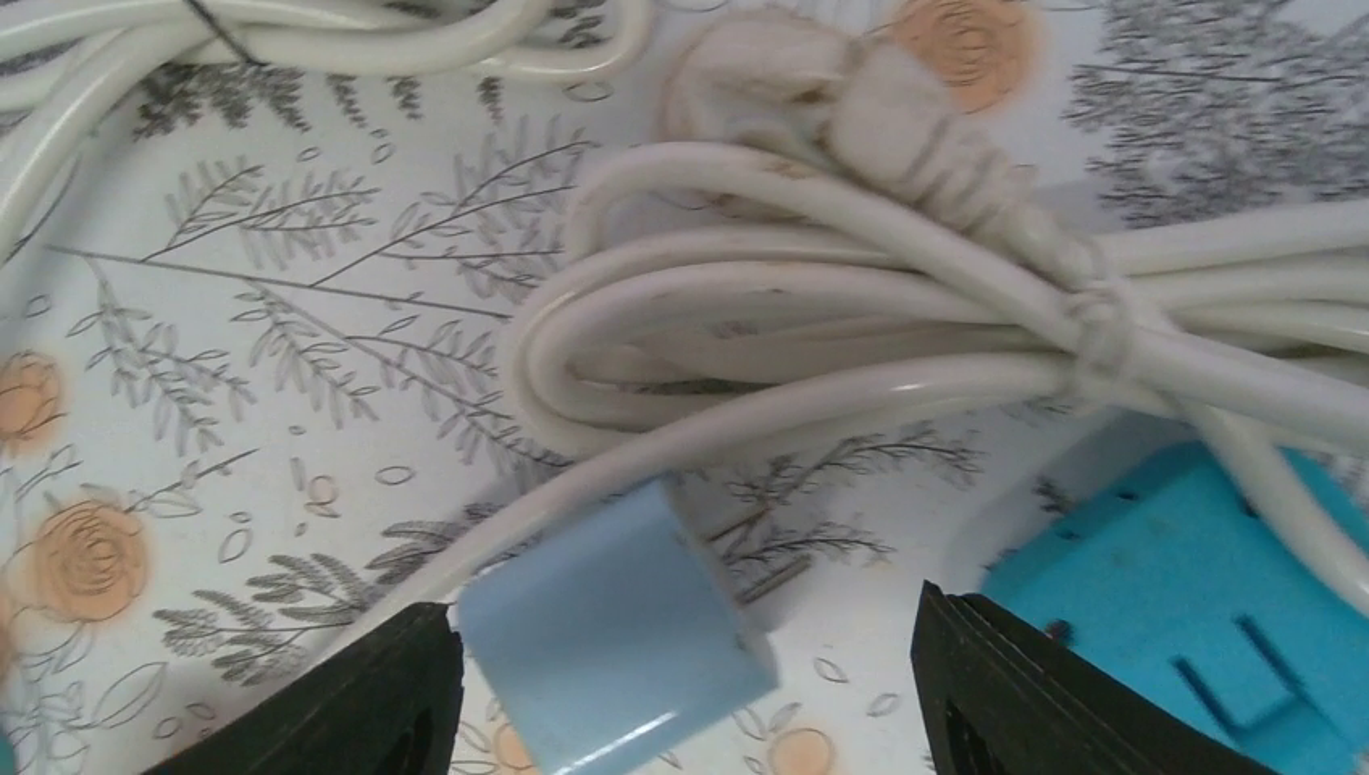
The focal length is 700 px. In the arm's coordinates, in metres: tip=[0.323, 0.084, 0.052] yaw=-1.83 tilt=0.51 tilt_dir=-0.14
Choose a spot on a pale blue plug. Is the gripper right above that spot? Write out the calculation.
Pale blue plug: pixel (604, 648)
Going straight down, the gripper lands at: (701, 640)
Error right in the picture ≈ -0.014 m
Error up in the picture ≈ -0.002 m
Picture right, in the arm's axes = (cos(yaw), sin(yaw)) = (cos(-1.83), sin(-1.83)) = (-0.256, -0.967)
Picture up, in the arm's axes = (-sin(yaw), cos(yaw)) = (0.967, -0.256)
Move = error right × picture right + error up × picture up = -0.014 × (-0.256, -0.967) + (-0.002) × (0.967, -0.256) = (0.002, 0.014) m
Target = tip + move = (0.323, 0.084) + (0.002, 0.014) = (0.325, 0.098) m
Distance to move = √(0.002² + 0.014²) = 0.014 m
Lined up (within 0.02 m)? 0.014 < 0.02, so yes
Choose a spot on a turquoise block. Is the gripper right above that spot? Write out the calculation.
Turquoise block: pixel (1195, 612)
Going straight down, the gripper lands at: (701, 640)
Error right in the picture ≈ 0.082 m
Error up in the picture ≈ -0.003 m
Picture right, in the arm's axes = (cos(yaw), sin(yaw)) = (cos(-1.83), sin(-1.83)) = (-0.256, -0.967)
Picture up, in the arm's axes = (-sin(yaw), cos(yaw)) = (0.967, -0.256)
Move = error right × picture right + error up × picture up = 0.082 × (-0.256, -0.967) + (-0.003) × (0.967, -0.256) = (-0.024, -0.079) m
Target = tip + move = (0.323, 0.084) + (-0.024, -0.079) = (0.299, 0.005) m
Distance to move = √((-0.024)² + (-0.079)²) = 0.083 m
Lined up (within 0.02 m)? 0.083 ≥ 0.02, so no
